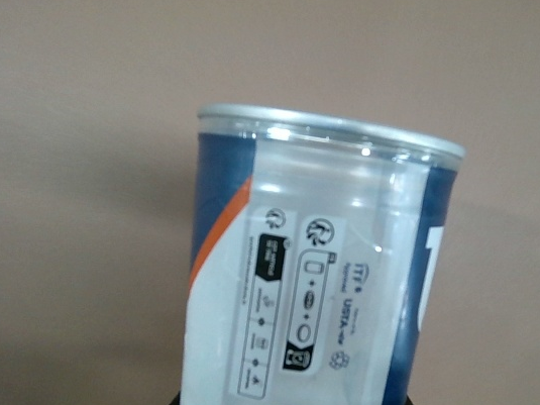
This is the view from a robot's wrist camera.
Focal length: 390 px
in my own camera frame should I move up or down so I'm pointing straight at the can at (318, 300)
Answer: Up
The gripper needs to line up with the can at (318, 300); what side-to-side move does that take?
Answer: 0.010 m to the right
